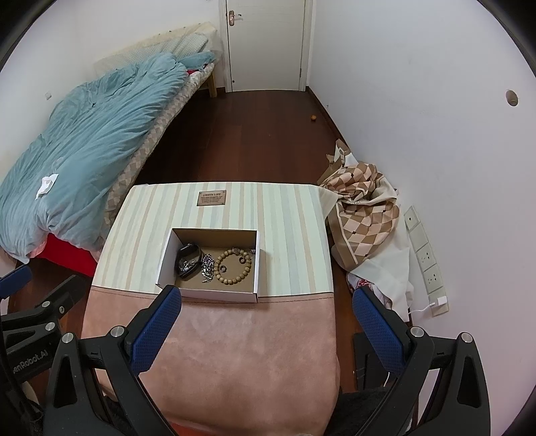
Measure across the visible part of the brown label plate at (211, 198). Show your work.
Real size ≈ 7.7 cm
Opposite edges: (197, 198), (226, 197)
Size in pixels = sqrt((226 - 197)^2 + (198 - 197)^2) = 29 px
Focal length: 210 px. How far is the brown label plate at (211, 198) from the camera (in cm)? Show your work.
Distance from the camera = focal length * real size / size in pixels = 210 * 7.7 / 29 = 55.8 cm
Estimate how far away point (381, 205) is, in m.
0.743
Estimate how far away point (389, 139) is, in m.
0.786
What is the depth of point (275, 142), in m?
1.408
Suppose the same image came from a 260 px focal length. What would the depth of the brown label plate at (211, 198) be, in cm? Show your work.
Distance from the camera = focal length * real size / size in pixels = 260 * 7.7 / 29 = 69.0 cm
